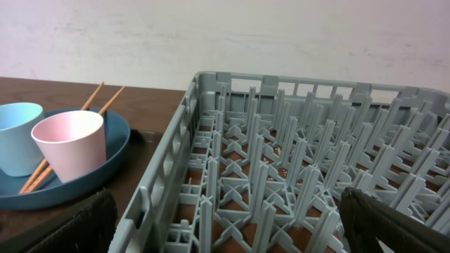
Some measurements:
Measured along the approach axis, the fingertips are short of the pale pink cup at (67,134) by 20 cm.
Counting only the direction the gripper points, the dark blue plate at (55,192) is ahead of the jaw tips by 12 cm.
The Euclidean distance from the gripper fingertips to the light blue cup at (21,114) is 36 cm.
